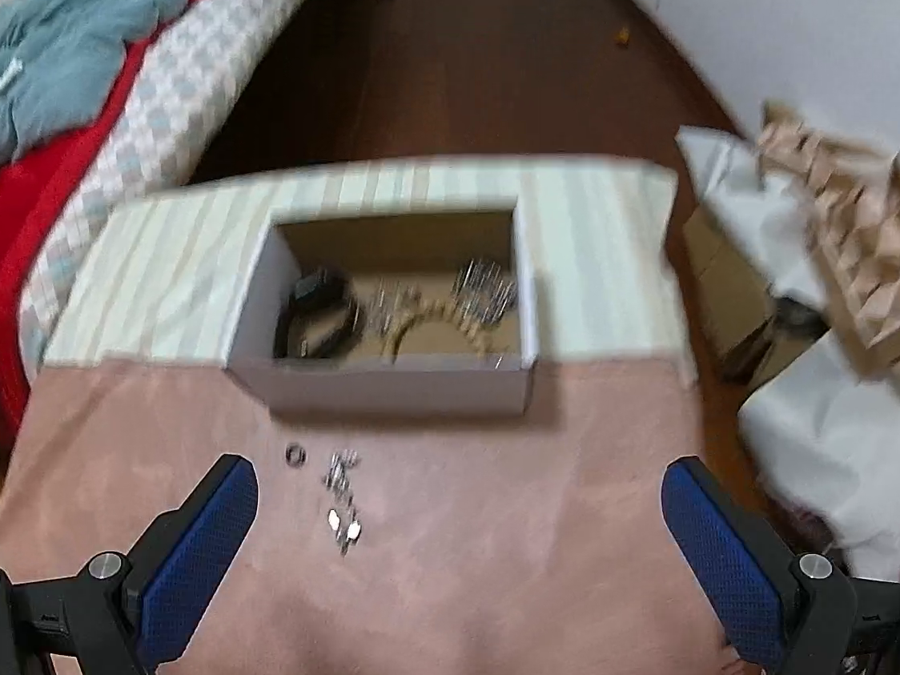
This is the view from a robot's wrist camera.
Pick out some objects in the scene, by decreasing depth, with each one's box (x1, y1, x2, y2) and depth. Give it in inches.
- brown cardboard box: [683, 206, 822, 392]; 25.7 in
- silver jewelry: [365, 283, 422, 340]; 14.3 in
- silver jewelry: [452, 259, 516, 329]; 14.3 in
- white cardboard box: [227, 201, 539, 417]; 13.8 in
- black wristband: [274, 268, 361, 360]; 13.7 in
- silver jewelry: [322, 449, 363, 556]; 11.1 in

